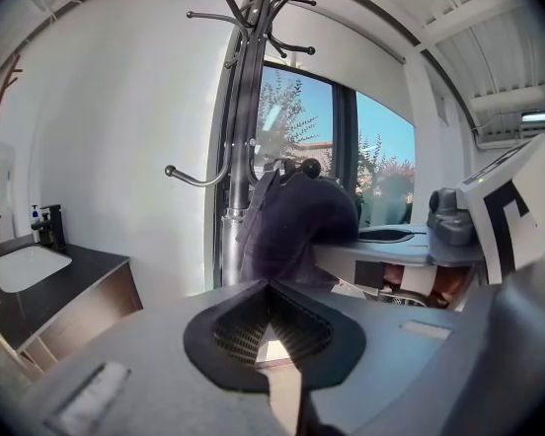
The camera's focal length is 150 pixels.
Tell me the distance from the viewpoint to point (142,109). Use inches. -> approximately 13.4 inches
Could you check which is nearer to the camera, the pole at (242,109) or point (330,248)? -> point (330,248)
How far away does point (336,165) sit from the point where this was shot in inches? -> approximately 34.3 inches
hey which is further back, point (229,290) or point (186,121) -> point (186,121)
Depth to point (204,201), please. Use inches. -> approximately 18.3 inches
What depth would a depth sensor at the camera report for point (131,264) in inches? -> approximately 16.7 inches
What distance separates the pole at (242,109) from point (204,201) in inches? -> approximately 13.4 inches
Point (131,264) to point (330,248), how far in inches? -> approximately 26.6 inches
